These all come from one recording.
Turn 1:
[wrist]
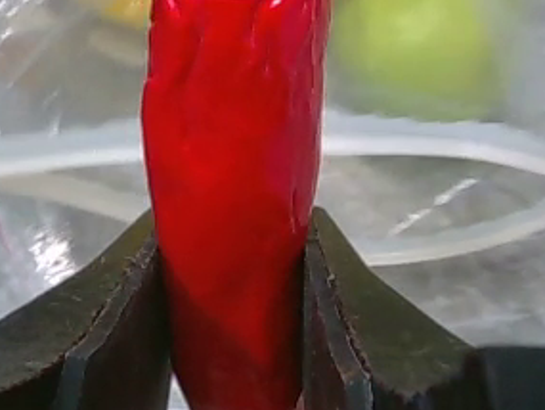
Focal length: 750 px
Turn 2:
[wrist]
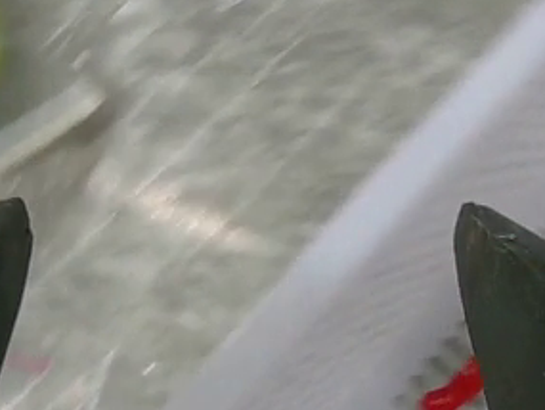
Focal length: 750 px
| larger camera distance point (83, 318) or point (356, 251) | point (83, 318) |
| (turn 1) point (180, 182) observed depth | 4 inches |
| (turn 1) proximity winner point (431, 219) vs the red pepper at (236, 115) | the red pepper at (236, 115) |
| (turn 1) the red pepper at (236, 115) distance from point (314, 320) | 1 inch |
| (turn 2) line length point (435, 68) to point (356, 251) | 6 inches |
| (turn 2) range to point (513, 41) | 8 inches |
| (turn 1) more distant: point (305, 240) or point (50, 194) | point (50, 194) |
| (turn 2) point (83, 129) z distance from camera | 13 inches |
